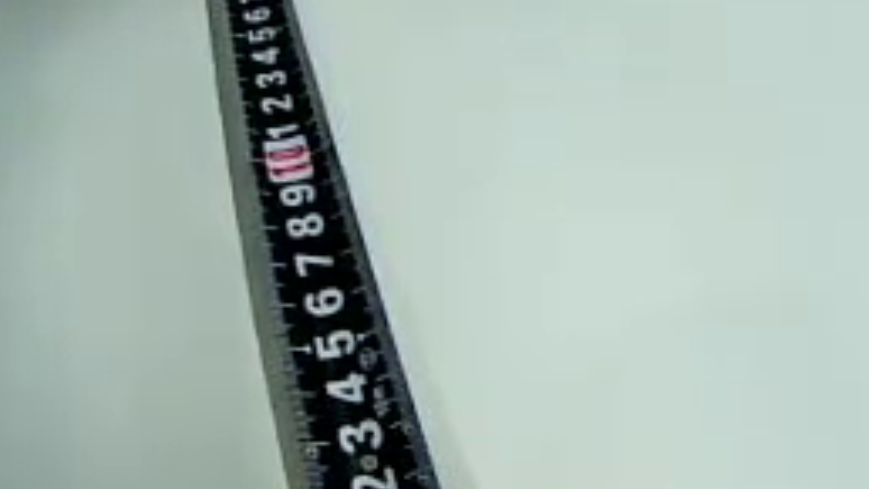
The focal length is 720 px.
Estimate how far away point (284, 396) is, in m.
0.146
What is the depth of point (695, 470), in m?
0.126
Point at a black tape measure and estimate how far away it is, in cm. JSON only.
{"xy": [345, 416], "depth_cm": 13.5}
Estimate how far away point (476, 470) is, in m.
0.133
